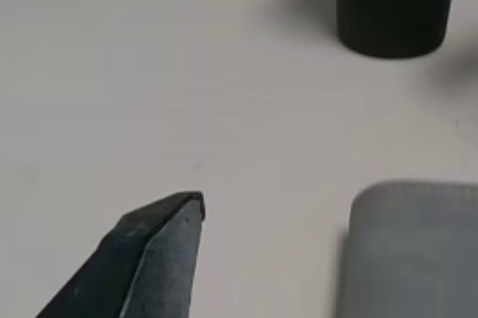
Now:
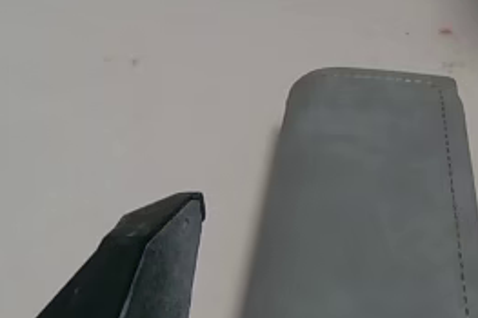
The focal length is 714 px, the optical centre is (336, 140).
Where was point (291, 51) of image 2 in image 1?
[346, 149]
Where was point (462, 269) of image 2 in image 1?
out of view
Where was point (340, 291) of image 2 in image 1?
out of view
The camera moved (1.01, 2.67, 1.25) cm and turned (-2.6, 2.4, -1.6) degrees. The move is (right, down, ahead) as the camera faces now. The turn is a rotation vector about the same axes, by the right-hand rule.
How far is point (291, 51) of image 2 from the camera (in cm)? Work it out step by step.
Match in image 1: (346, 149)
Lens distortion: small
With the camera's turn undone = (346, 149) rotated by (2.6, -2.4, 1.6) degrees = (316, 116)
Disparity in y = 116 - 51 = 65 px
Pixels from centre = 116 - 140 = -24 px
Depth = (focal length × move down - pixels from centre × move ahead) / disparity = (714 × 2.67 - (-24) × 1.25) / 65 = (1906.38 - (-30)) / 65 = 1936.38 / 65 = 29.8 cm
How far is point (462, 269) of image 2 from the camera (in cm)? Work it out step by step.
Match in image 1: out of view, so can't triangulate
Depth by eye ≈ 16.6 cm
